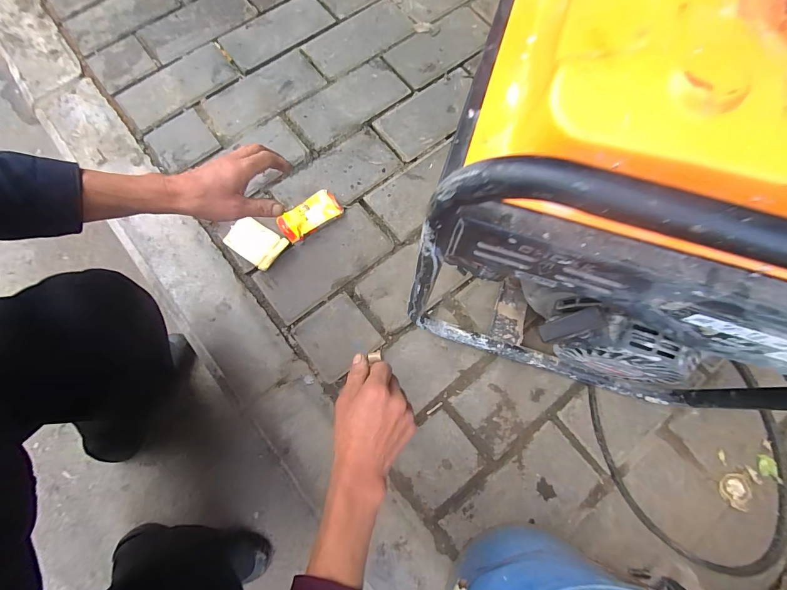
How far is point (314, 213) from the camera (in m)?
0.646
